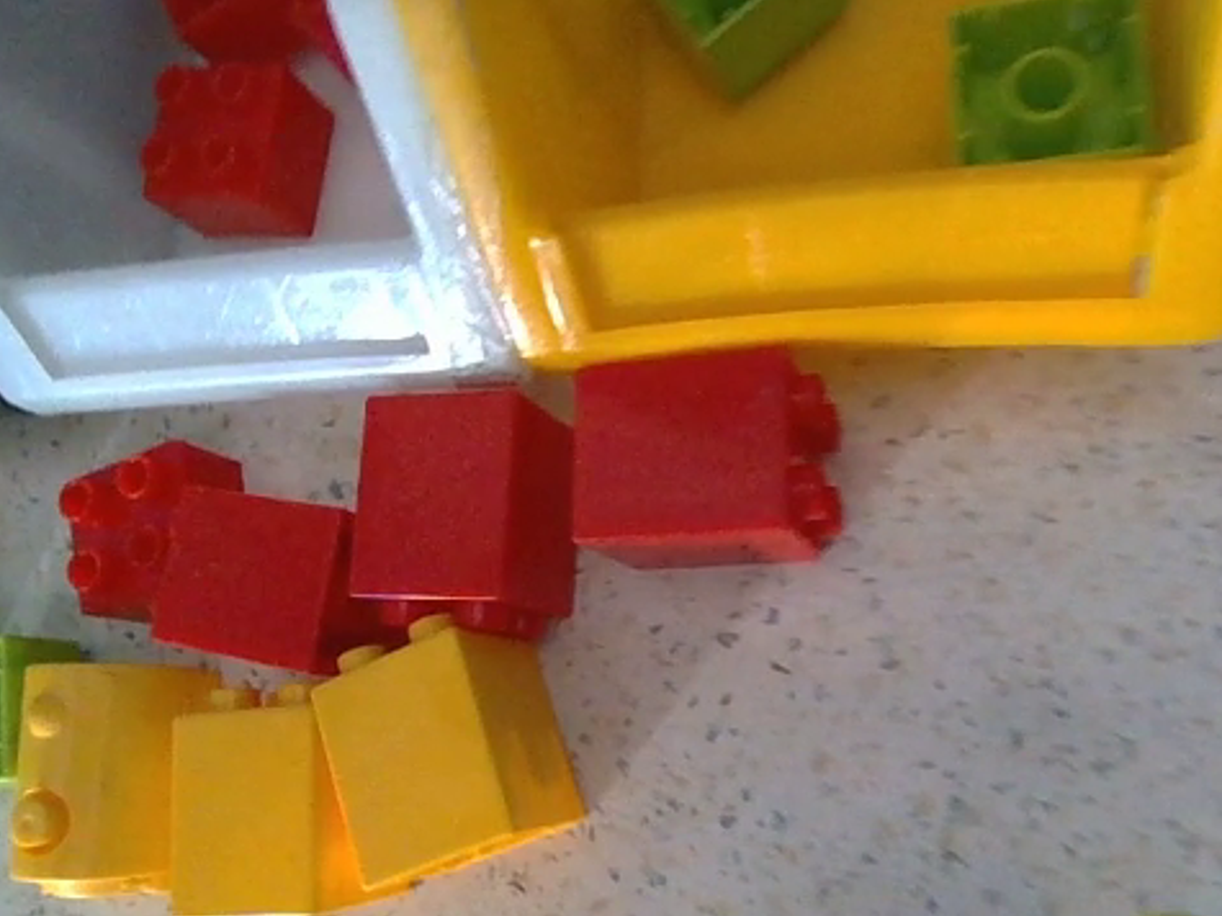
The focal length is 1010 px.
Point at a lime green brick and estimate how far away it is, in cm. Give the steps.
Position in the image: (1053, 70)
Opposite edges: (955, 77), (1147, 66)
Apparent size = sqrt((1147 - 955)^2 + (77 - 66)^2) = 192 px
Actual size: about 3.1 cm
Depth = focal length * actual size / apparent size = 1010 * 3.1 / 192 = 16.3 cm
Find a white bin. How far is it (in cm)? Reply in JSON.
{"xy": [86, 302], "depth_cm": 19.5}
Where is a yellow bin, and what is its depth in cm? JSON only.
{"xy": [657, 214], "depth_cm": 16.0}
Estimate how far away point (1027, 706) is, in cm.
18.1
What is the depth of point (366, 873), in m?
0.176
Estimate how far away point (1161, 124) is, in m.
0.159
